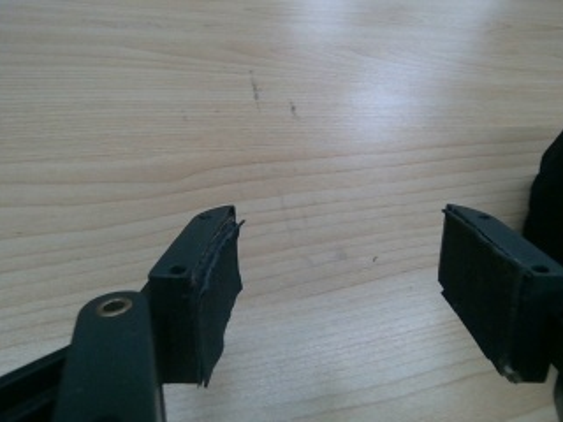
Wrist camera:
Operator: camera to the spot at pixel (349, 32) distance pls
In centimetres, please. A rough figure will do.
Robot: 30 cm
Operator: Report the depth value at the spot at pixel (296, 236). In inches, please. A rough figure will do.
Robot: 7 in
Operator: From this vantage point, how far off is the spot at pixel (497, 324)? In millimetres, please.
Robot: 74 mm
